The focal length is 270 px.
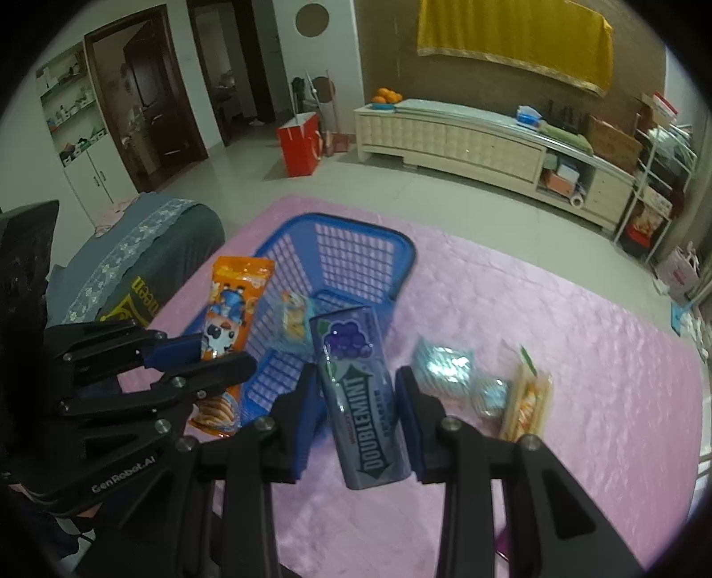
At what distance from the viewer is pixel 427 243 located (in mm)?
463

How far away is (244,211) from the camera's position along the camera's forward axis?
1.43 meters

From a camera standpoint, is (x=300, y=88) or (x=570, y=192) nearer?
(x=570, y=192)

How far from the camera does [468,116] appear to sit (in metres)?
1.09

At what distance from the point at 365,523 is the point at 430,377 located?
18.2 cm

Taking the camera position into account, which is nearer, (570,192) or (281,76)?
(570,192)

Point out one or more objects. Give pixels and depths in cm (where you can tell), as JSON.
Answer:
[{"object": "clear cracker bag", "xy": [527, 395]}, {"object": "pink cloth", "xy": [579, 355], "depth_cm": 30.1}, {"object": "purple Doublemint box", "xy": [356, 391], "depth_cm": 10.3}]

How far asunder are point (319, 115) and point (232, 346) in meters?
2.09

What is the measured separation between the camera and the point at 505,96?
3.600 feet

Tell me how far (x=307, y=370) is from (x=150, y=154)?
3.96 meters

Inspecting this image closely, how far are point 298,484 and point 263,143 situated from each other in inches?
109.41

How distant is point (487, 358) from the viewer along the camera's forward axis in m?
0.32

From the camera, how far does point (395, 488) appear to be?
9.55 inches

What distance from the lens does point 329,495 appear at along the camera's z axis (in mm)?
243

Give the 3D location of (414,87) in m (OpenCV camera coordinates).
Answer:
(0.381, -1.415, 1.349)

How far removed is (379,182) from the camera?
4.729 ft

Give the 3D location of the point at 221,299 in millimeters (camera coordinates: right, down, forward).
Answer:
(-71, -2, 130)

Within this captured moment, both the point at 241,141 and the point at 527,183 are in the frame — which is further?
the point at 241,141
